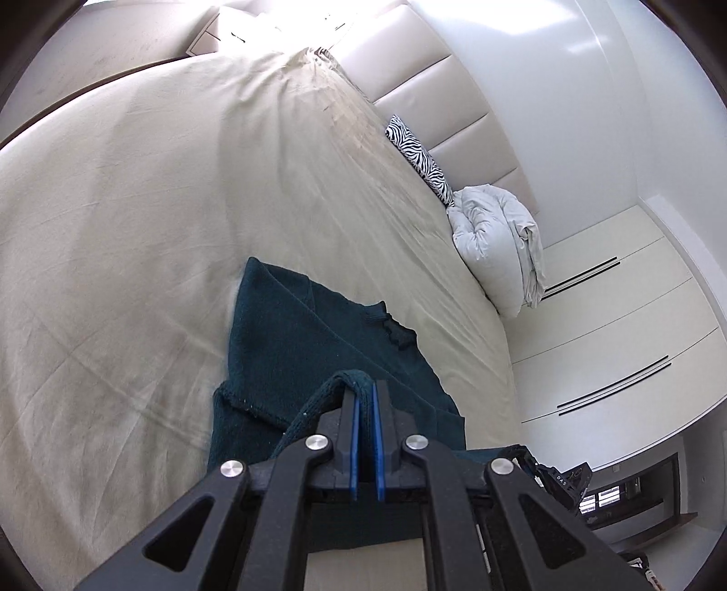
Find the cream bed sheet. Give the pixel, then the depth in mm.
136,204, 179 mm
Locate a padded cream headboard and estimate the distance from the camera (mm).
454,105, 1306 mm
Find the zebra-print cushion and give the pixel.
420,154
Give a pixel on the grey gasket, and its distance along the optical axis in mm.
Not in this picture
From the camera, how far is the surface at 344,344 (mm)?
329 mm
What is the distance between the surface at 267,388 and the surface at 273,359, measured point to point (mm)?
29 mm
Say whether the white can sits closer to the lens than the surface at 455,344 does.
Not in this picture
